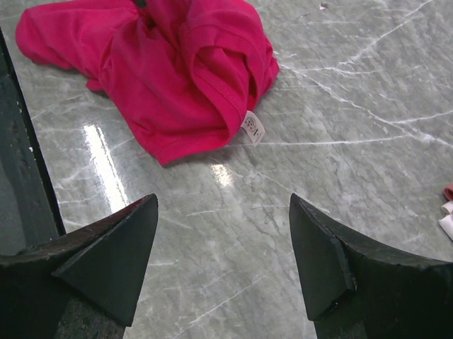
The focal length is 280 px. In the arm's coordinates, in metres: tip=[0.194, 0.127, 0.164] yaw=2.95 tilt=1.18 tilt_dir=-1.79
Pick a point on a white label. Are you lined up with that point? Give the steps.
White label: at (252, 125)
Where the gripper would land, going straight down: (217, 229)
Offset right in the image ≈ 0.034 m
Offset up in the image ≈ 0.104 m
Image right, in the arm's axes = (cos(yaw), sin(yaw)) = (cos(2.95), sin(2.95)) = (-0.982, 0.190)
Image up, in the arm's axes = (-sin(yaw), cos(yaw)) = (-0.190, -0.982)
Move = offset right × image right + offset up × image up = 0.034 × (-0.982, 0.190) + 0.104 × (-0.190, -0.982) = (-0.053, -0.096) m
Target = tip + move = (0.194, 0.127) + (-0.053, -0.096) = (0.141, 0.031) m
Distance to move = √((-0.053)² + (-0.096)²) = 0.110 m
Lined up (within 0.02 m)? 0.110 ≥ 0.02, so no
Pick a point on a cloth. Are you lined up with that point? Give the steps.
Cloth: at (182, 66)
Where the gripper would land, going straight down: (217, 229)
Offset right in the image ≈ -0.038 m
Offset up in the image ≈ 0.148 m
Image right, in the arm's axes = (cos(yaw), sin(yaw)) = (cos(2.95), sin(2.95)) = (-0.982, 0.190)
Image up, in the arm's axes = (-sin(yaw), cos(yaw)) = (-0.190, -0.982)
Move = offset right × image right + offset up × image up = -0.038 × (-0.982, 0.190) + 0.148 × (-0.190, -0.982) = (0.009, -0.153) m
Target = tip + move = (0.194, 0.127) + (0.009, -0.153) = (0.203, -0.026) m
Distance to move = √(0.009² + (-0.153)²) = 0.153 m
Lined up (within 0.02 m)? 0.153 ≥ 0.02, so no
